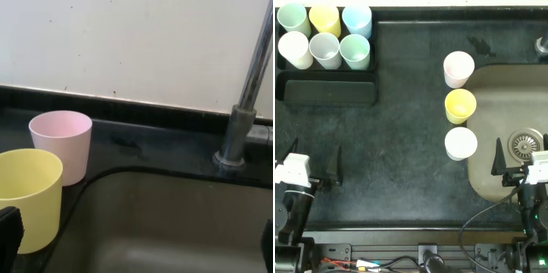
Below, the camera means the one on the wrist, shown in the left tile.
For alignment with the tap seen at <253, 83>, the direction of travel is right.
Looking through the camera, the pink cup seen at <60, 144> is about 292 millimeters away.
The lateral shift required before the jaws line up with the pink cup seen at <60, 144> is 99 millimeters left.
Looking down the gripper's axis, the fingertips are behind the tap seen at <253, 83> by 290 millimeters.
